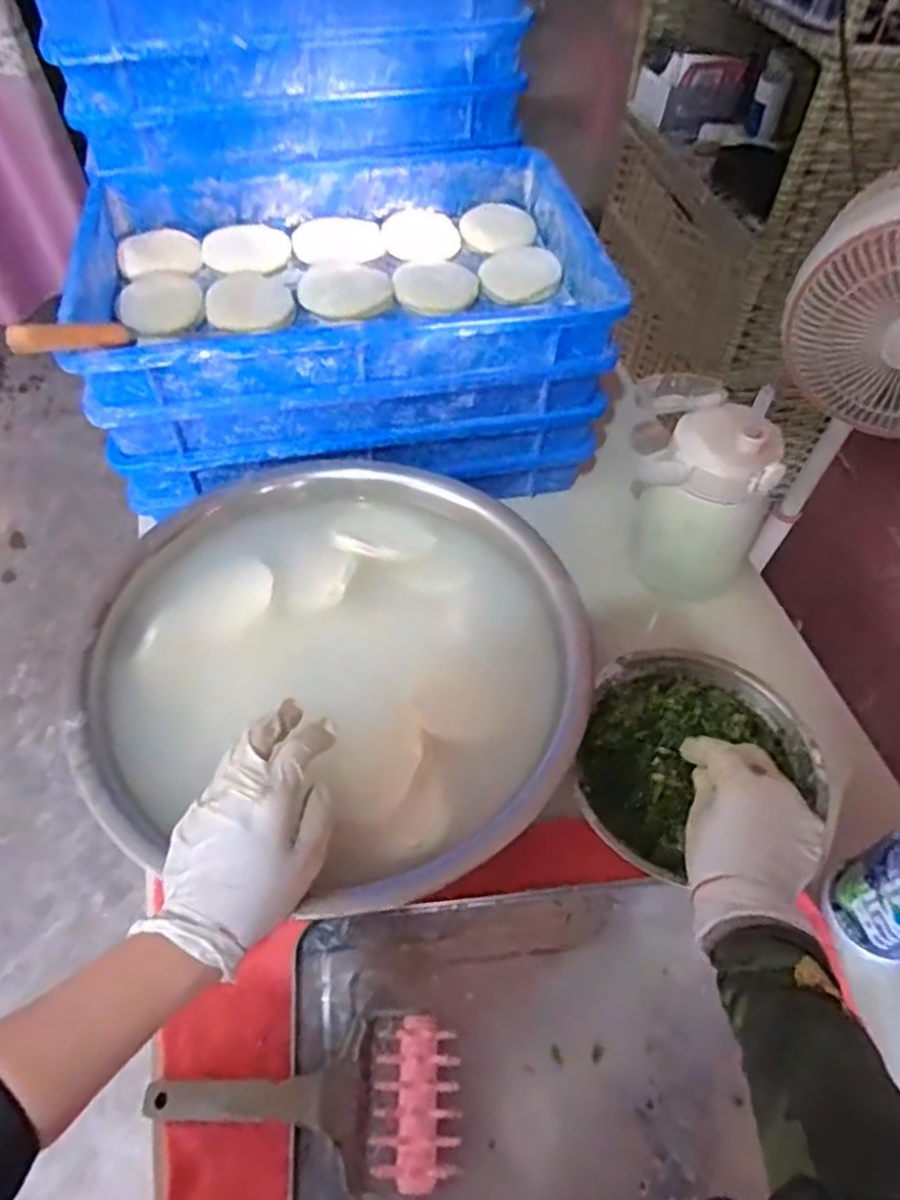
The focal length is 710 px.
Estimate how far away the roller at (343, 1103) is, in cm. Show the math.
Edge pixels: (143, 1109), (461, 1111)
True size ≈ 19.7 cm
Size in pixels = √((461 − 143)² + (1111 − 1109)²) = 318 px
Distance = focal length × true size ÷ size in pixels = 710 × 19.7 ÷ 318 = 44.0 cm
